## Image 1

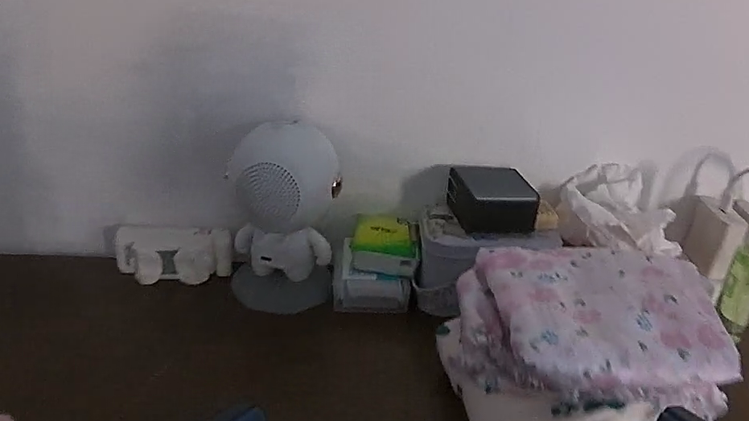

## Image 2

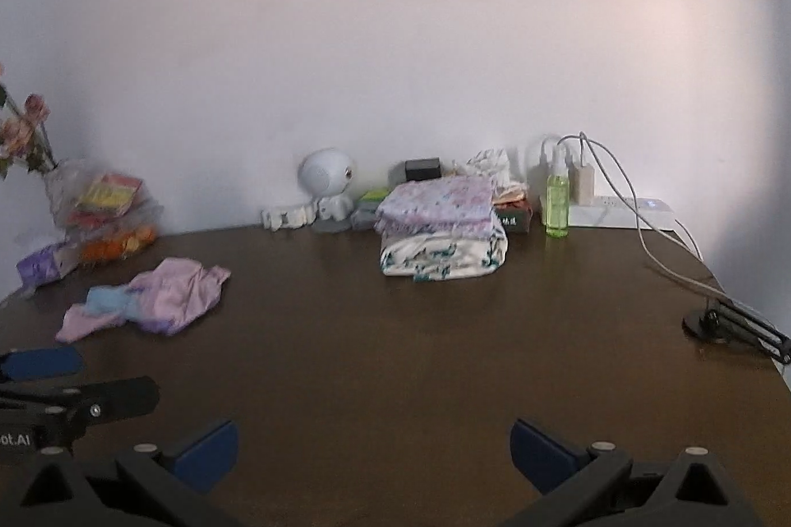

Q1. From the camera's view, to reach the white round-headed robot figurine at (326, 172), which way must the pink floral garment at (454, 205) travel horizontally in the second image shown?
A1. left

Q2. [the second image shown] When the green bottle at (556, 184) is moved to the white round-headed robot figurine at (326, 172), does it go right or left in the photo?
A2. left

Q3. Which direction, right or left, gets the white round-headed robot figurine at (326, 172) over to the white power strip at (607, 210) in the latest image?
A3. right

